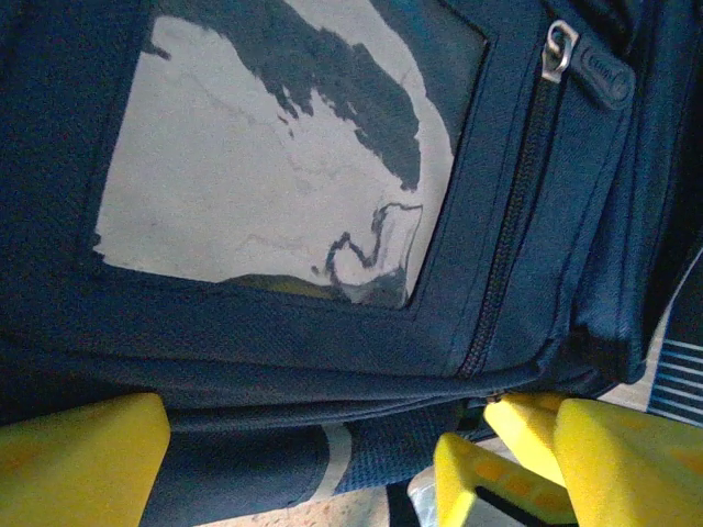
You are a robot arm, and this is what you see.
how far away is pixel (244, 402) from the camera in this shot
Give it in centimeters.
10.9

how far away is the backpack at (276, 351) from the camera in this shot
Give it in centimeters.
11.0

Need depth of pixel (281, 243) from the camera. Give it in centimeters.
10.7

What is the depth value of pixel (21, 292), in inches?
3.0

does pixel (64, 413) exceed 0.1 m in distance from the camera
no

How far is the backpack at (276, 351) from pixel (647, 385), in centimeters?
69.0

